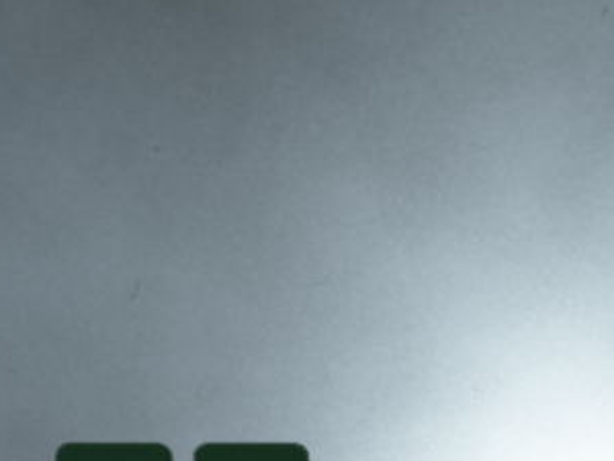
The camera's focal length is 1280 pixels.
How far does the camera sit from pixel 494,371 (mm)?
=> 197 mm.
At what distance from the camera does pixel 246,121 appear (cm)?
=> 17.4 cm.
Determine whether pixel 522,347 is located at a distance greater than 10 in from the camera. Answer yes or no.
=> No.
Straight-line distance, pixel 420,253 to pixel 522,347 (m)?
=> 0.024 m.
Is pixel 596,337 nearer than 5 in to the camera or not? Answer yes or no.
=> No.
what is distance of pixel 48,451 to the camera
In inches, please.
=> 7.7 in.
